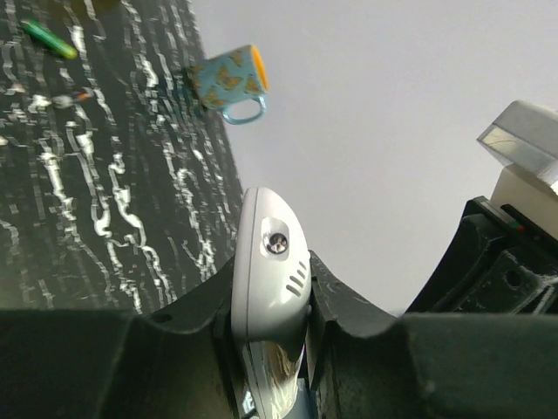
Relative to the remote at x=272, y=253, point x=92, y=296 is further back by 19 cm.
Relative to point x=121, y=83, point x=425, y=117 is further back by 33 cm.
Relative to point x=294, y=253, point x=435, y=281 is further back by 11 cm.
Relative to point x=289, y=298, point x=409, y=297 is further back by 72 cm.
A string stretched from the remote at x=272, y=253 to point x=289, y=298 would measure 1 cm.
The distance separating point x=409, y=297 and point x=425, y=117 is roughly 41 cm.
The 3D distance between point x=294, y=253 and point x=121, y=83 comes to 38 cm.
